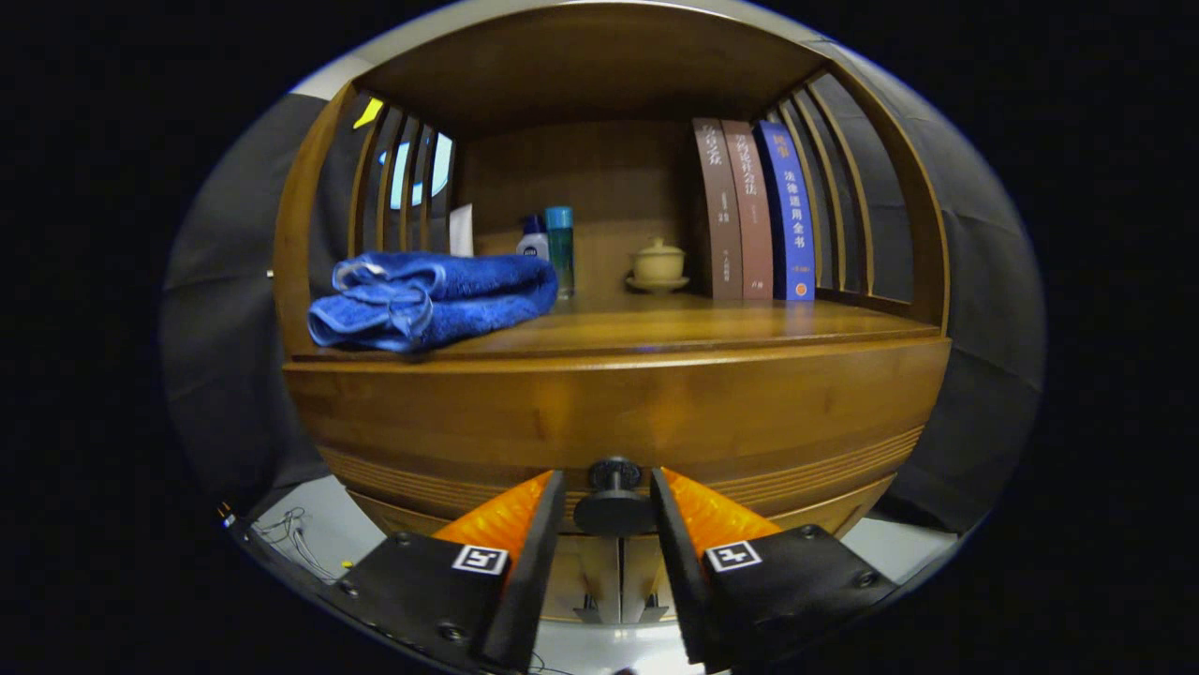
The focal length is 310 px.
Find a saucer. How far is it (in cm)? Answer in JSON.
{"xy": [658, 287], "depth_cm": 38.6}
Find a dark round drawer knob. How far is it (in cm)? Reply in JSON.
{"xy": [614, 506], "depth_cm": 11.9}
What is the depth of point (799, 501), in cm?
15.1
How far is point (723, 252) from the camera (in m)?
0.30
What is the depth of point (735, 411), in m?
0.14
